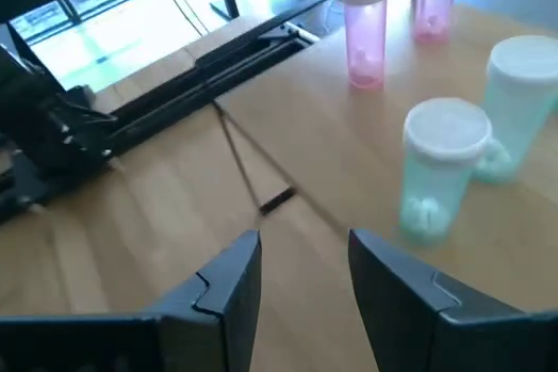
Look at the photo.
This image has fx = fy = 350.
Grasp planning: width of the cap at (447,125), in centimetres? 2.7 centimetres.
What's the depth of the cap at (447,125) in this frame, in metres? 0.112 metres.
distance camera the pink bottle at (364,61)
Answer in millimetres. 212 millimetres.
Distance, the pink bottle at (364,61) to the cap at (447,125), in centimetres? 11.5 centimetres.
